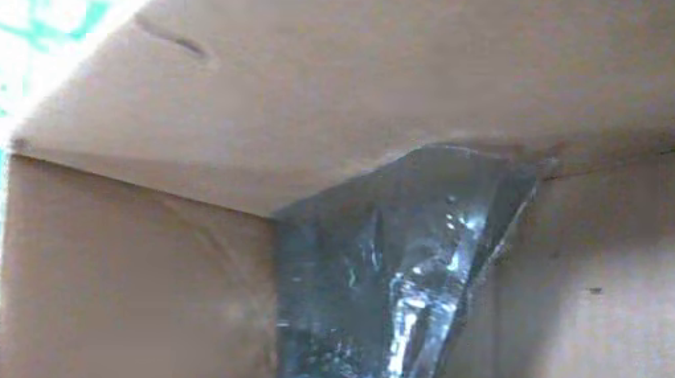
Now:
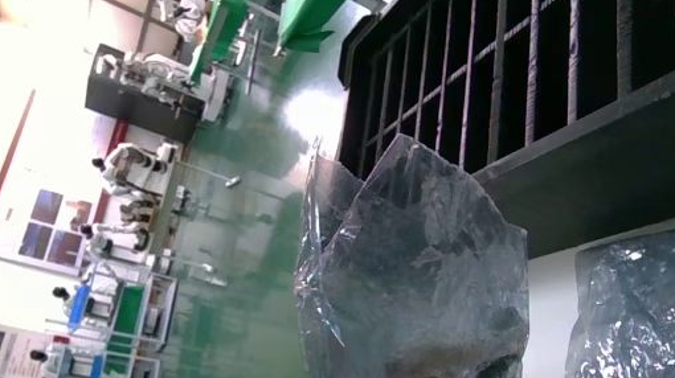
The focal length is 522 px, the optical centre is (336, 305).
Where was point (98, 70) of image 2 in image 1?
out of view
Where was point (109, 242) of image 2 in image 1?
out of view
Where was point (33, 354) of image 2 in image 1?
out of view
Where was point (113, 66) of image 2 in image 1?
out of view
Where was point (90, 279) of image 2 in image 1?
out of view
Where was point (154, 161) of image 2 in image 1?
out of view
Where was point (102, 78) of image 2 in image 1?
out of view
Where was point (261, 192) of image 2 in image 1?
out of view
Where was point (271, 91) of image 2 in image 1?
out of view
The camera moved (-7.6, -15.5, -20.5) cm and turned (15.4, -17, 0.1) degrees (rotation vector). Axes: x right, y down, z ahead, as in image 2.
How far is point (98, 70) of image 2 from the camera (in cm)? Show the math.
In image 1: out of view, so can't triangulate
Depth by eye ≈ 626.3 cm
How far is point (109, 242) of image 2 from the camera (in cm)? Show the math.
In image 1: out of view, so can't triangulate
Depth by eye ≈ 640.2 cm
